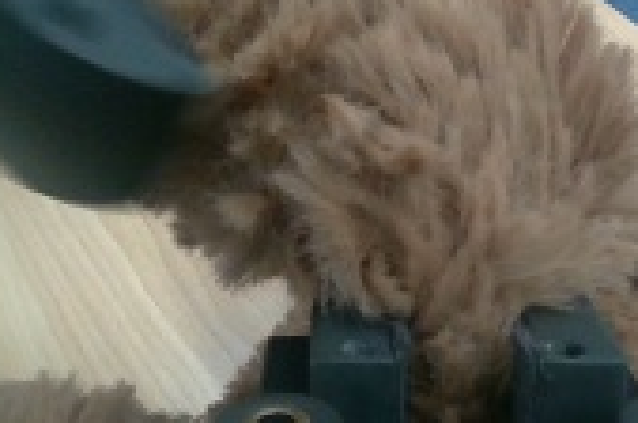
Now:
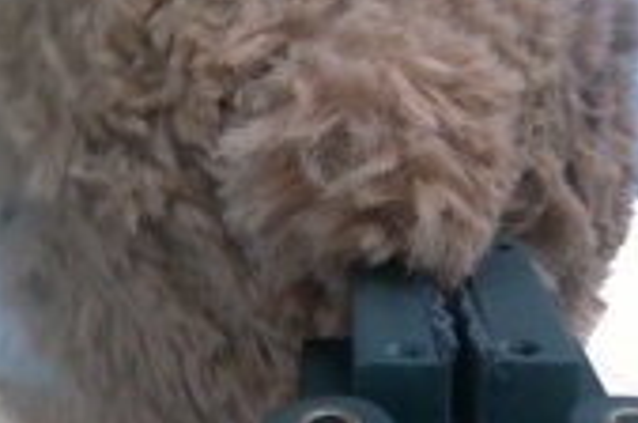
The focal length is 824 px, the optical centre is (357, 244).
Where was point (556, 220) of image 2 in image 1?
moved
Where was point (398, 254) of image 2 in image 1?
moved
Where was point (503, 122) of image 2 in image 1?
moved
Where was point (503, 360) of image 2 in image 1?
on the gripper
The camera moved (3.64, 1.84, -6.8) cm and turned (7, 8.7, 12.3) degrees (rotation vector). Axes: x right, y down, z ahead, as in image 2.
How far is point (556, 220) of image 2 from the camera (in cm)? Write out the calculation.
Match in image 1: it moved, so can't triangulate
Estimated depth ~ 10.4 cm
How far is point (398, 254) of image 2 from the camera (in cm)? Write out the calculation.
Match in image 1: it moved, so can't triangulate
Estimated depth ~ 9.2 cm
